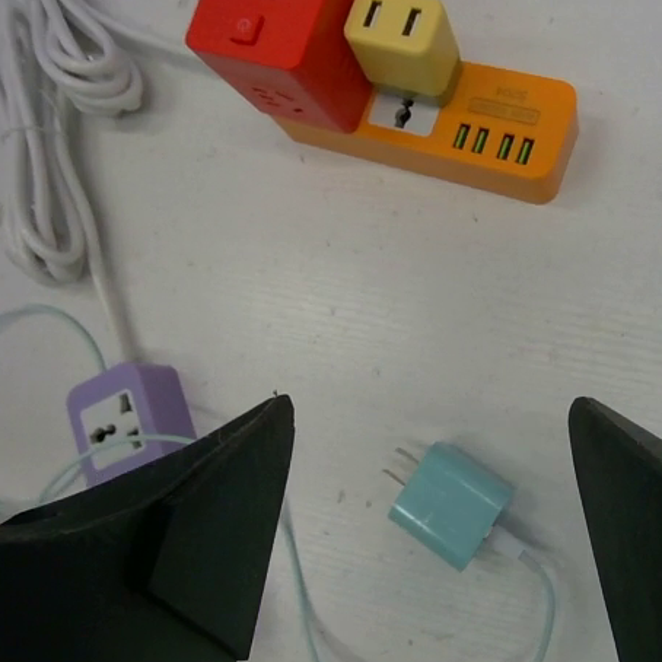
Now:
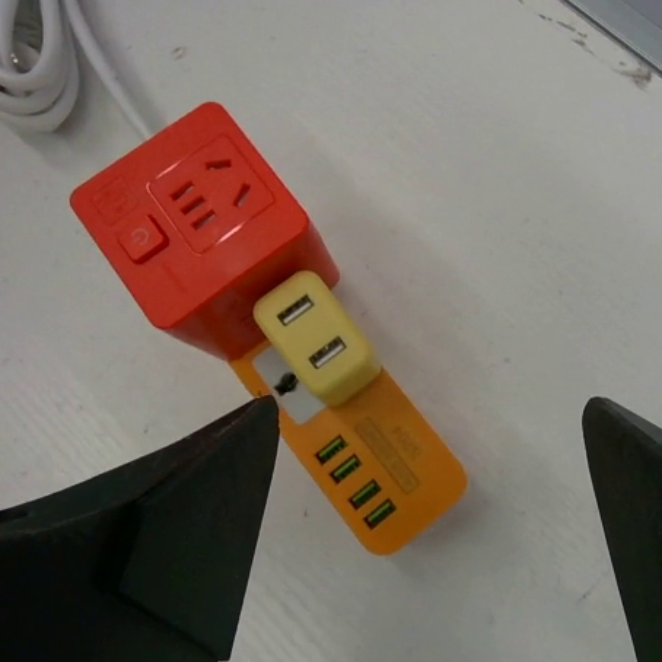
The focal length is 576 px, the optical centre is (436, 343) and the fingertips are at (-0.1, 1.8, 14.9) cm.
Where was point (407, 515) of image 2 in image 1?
[544, 135]
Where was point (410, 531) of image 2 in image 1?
[553, 145]
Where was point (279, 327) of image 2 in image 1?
[368, 31]
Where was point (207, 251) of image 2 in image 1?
[291, 4]
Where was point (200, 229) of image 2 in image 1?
out of view
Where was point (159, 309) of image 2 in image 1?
[280, 59]
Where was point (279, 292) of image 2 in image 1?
[355, 9]
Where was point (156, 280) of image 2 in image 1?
[269, 45]
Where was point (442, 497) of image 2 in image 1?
[561, 109]
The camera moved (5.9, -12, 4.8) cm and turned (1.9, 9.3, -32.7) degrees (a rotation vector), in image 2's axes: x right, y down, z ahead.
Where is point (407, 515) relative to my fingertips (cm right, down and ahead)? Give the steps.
In image 1: (544, 135)
Lens distortion: small
With the camera's turn undone = (544, 135) rotated by (-1.9, -9.3, 32.7) degrees = (539, 223)
Disparity in y = 223 - 515 = -292 px
Pixels from centre = 223 - 343 = -120 px
Depth = (focal length * move down - pixels from centre * move ahead) / disparity = (576 * (-12) - (-120) * 4.8) / (-292) = (-6912 - (-576)) / (-292) = -6336 / (-292) = 21.7 cm
Right of the camera = (x - centre x) * depth / focal length = (407 - 436) * 21.7 / 576 = -1.1 cm
Down from the camera = (y - centre y) * depth / focal length = (515 - 343) * 21.7 / 576 = 6.5 cm
From the fingertips = (right, down, depth) - fingertips = (-1.1, 6.5, 21.7) - (-0.1, 1.8, 14.9) = (-1.0, 4.7, 6.8) cm
Between the fingers? no
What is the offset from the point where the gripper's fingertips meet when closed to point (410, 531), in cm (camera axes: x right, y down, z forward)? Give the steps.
In image 1: (553, 145)
Lens distortion: small
With the camera's turn undone = (553, 145) rotated by (-1.9, -9.3, 32.7) degrees = (541, 236)
Disparity in y = 236 - 531 = -295 px
Pixels from centre = 236 - 343 = -107 px
Depth = (focal length * move down - pixels from centre * move ahead) / disparity = (576 * (-12) - (-107) * 4.8) / (-295) = (-6912 - (-513.6)) / (-295) = -6398.4 / (-295) = 21.7 cm
Right of the camera = (x - centre x) * depth / focal length = (410 - 436) * 21.7 / 576 = -1.0 cm
Down from the camera = (y - centre y) * depth / focal length = (531 - 343) * 21.7 / 576 = 7.1 cm
From the fingertips = (right, down, depth) - fingertips = (-1.0, 7.1, 21.7) - (-0.1, 1.8, 14.9) = (-0.9, 5.3, 6.8) cm
Between the fingers? no
